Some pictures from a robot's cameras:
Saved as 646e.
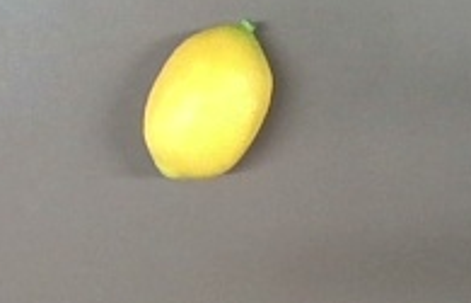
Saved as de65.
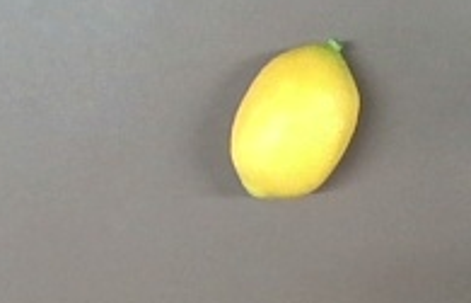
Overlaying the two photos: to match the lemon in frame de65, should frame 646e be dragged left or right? Right.
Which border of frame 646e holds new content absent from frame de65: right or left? Right.
